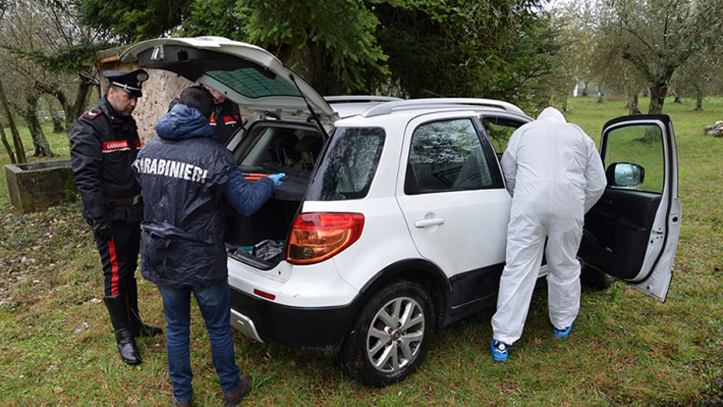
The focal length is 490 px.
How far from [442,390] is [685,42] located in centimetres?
375

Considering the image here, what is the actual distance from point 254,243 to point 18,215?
22.5 ft

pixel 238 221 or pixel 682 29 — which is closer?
pixel 238 221

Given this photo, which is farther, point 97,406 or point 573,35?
point 573,35

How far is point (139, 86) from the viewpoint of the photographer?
3.48m

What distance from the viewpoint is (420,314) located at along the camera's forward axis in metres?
3.19

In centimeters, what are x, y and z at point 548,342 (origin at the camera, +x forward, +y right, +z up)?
(373, 143, -106)

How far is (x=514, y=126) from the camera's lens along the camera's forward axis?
3.89 metres

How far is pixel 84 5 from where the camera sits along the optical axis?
7.27 meters

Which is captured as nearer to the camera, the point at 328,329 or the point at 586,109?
the point at 328,329

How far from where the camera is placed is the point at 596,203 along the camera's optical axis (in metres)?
4.03

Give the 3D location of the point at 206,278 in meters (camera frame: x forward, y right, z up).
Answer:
(2.65, -0.84, -0.41)

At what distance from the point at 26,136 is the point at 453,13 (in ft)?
98.4

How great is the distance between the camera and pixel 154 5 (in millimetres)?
6664

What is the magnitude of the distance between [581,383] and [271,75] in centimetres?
279

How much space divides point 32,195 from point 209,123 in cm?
718

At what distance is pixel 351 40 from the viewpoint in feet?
16.8

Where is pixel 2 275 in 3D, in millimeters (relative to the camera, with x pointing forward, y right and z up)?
(5348, -3917, -787)

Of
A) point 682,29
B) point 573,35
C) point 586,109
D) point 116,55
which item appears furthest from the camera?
point 586,109

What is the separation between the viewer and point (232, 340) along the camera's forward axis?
2947 millimetres

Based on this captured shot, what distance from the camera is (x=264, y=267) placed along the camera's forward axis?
2.95 m

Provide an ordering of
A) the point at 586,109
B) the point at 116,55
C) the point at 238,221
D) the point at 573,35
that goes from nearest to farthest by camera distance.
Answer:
the point at 238,221, the point at 116,55, the point at 573,35, the point at 586,109

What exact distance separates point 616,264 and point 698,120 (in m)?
25.9
